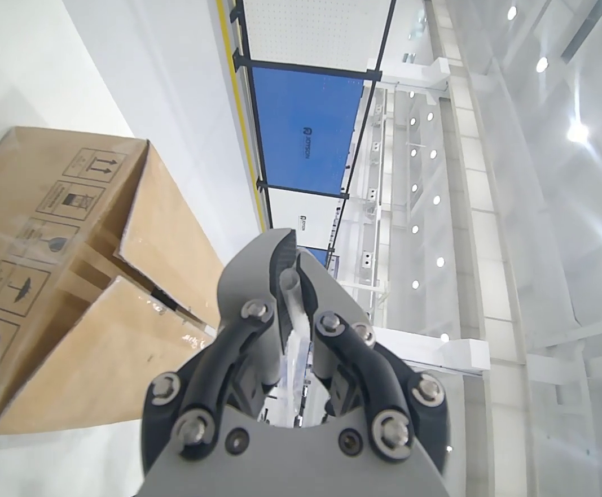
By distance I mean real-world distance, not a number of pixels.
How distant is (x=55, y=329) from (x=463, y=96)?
7.30 m

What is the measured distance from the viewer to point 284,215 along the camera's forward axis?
146.99 inches

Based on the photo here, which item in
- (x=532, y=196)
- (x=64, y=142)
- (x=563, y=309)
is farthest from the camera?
(x=532, y=196)

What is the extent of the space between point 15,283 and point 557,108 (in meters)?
5.96

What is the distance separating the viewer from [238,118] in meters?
2.41

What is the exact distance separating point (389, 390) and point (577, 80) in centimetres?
580.7

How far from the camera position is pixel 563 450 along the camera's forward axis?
131.42 inches

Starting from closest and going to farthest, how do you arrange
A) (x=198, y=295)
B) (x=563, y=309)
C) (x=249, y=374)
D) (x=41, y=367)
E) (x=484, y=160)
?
1. (x=249, y=374)
2. (x=41, y=367)
3. (x=198, y=295)
4. (x=563, y=309)
5. (x=484, y=160)

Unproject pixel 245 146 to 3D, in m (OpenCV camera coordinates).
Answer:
(-0.550, -1.017, 2.671)

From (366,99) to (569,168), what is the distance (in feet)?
12.11

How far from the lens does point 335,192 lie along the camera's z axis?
3154 millimetres

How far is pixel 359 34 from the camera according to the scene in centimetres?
181.4

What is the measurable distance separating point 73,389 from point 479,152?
6615 millimetres

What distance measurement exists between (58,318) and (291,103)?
8.348ft

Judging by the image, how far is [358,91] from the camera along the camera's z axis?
7.012 feet

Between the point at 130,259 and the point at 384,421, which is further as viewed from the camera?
the point at 130,259

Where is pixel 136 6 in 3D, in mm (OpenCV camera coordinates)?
(-719, -1054, 1089)

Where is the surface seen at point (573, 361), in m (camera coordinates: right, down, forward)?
(3.845, 1.592, 3.555)

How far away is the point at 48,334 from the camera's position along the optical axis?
0.17 m

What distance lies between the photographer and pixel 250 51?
6.740ft

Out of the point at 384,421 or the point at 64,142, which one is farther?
the point at 64,142

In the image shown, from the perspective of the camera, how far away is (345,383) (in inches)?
3.17

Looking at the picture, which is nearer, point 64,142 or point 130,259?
point 130,259
